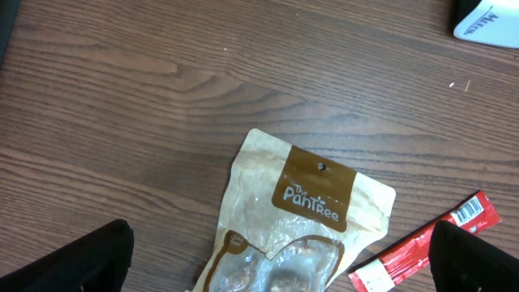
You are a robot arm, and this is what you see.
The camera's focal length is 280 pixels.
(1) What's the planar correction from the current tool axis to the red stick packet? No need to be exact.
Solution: right: 12cm, down: 15cm
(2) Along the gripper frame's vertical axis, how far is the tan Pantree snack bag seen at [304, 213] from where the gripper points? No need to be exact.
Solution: down: 10cm
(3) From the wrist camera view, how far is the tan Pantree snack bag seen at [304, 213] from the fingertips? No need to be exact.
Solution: ~16cm
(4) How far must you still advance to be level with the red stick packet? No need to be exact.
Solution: ~12cm
